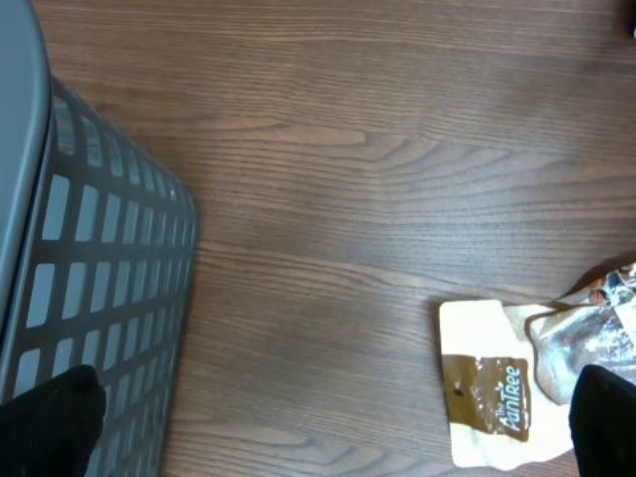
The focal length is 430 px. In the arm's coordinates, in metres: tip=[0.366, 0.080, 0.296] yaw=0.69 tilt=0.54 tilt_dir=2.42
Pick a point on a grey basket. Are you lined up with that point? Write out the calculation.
Grey basket: at (44, 217)
Spot straight below the gripper: (345, 301)
Gap right in the image: about -0.108 m
Gap up in the image: about 0.046 m
Image right, in the arm's axes = (cos(yaw), sin(yaw)) = (cos(0.69), sin(0.69)) = (0.771, 0.637)
Image up, in the arm's axes = (-sin(yaw), cos(yaw)) = (-0.637, 0.771)
Move = gap right * image right + gap up * image up = -0.108 * (0.771, 0.637) + 0.046 * (-0.637, 0.771) = (-0.113, -0.033) m
New position = tip + move = (0.366, 0.080) + (-0.113, -0.033) = (0.253, 0.047) m
Length of the move = sqrt((-0.113)^2 + (-0.033)^2) = 0.118 m
Lined up (within 0.02 m)? 0.118 >= 0.02, so no
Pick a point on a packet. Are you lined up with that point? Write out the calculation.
Packet: at (627, 326)
Spot straight below the gripper: (345, 301)
Gap right in the image: about 0.221 m
Gap up in the image: about -0.013 m
Image right, in the arm's axes = (cos(yaw), sin(yaw)) = (cos(0.69), sin(0.69)) = (0.771, 0.637)
Image up, in the arm's axes = (-sin(yaw), cos(yaw)) = (-0.637, 0.771)
Move = gap right * image right + gap up * image up = 0.221 * (0.771, 0.637) + (-0.013) * (-0.637, 0.771) = (0.179, 0.131) m
New position = tip + move = (0.366, 0.080) + (0.179, 0.131) = (0.545, 0.211) m
Length of the move = sqrt(0.179^2 + 0.131^2) = 0.222 m
Lined up (within 0.02 m)? 0.222 >= 0.02, so no
